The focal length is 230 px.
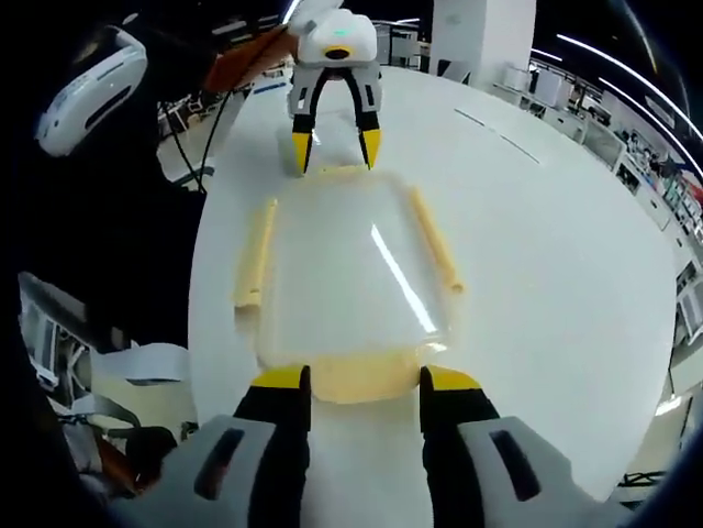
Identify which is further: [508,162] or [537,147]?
[537,147]

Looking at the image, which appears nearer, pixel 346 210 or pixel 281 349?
pixel 281 349

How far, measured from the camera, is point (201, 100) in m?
3.226

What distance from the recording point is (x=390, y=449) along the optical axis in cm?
10.6

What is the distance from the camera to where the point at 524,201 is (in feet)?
0.797

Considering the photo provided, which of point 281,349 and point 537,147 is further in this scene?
point 537,147

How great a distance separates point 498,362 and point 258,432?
15.2 cm

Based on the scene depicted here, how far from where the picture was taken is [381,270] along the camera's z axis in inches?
7.17

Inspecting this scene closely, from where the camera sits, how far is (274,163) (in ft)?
0.974

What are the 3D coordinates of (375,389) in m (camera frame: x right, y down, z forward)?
(0.006, 0.071, 0.121)

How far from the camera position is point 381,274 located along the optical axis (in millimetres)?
180

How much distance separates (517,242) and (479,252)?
0.055m

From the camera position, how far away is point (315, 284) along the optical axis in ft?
0.576

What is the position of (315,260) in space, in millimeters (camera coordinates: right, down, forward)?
(-40, -6, 189)

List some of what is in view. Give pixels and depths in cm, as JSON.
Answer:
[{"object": "box", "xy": [347, 275], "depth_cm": 18.0}]

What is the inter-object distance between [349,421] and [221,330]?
11.6cm

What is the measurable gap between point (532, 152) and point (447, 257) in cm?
42.1

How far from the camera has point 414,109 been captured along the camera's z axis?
46.2 cm
